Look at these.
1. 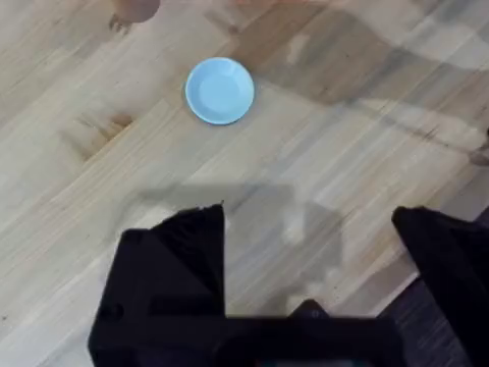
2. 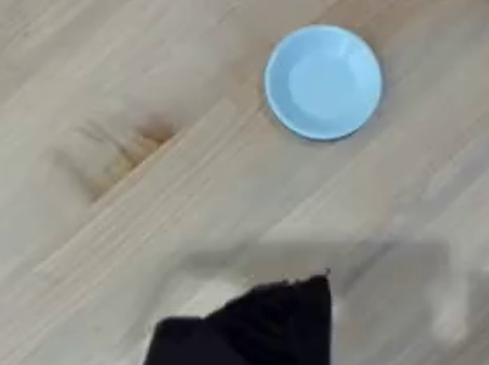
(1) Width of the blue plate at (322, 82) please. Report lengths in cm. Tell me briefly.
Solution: Best guess: 8.1 centimeters.
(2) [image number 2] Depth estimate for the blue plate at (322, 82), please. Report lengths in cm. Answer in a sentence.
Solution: The depth is 43.5 centimeters.
